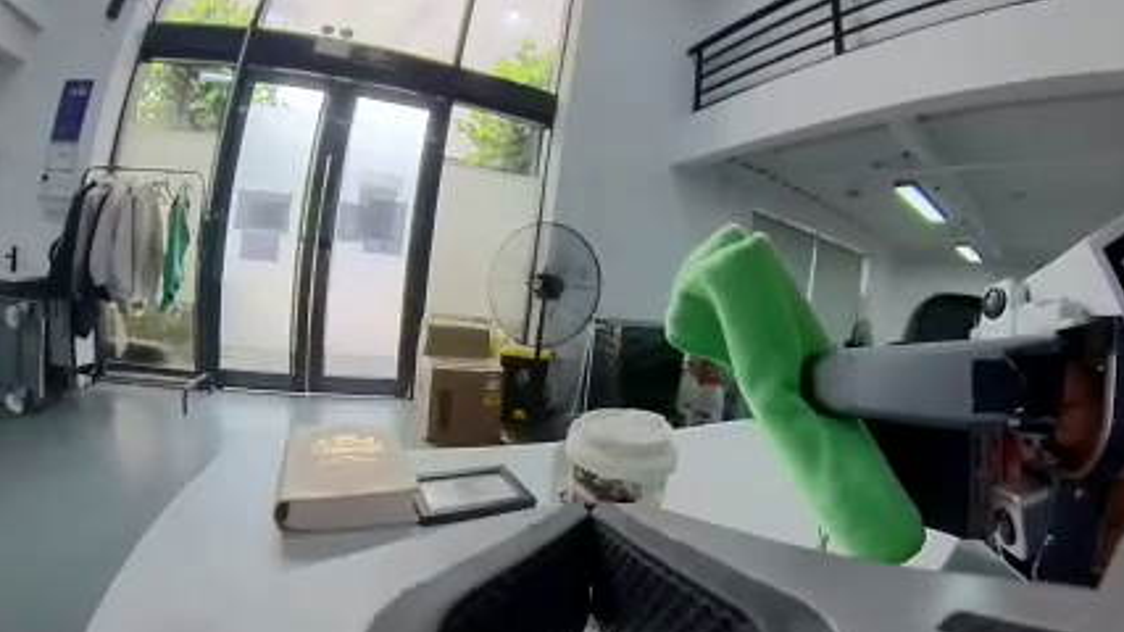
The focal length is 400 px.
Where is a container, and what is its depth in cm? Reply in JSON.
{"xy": [619, 456], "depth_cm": 27.0}
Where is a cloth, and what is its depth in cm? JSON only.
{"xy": [783, 388], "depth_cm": 14.4}
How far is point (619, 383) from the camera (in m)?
2.753
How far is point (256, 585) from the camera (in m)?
0.250
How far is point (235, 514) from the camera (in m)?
0.331
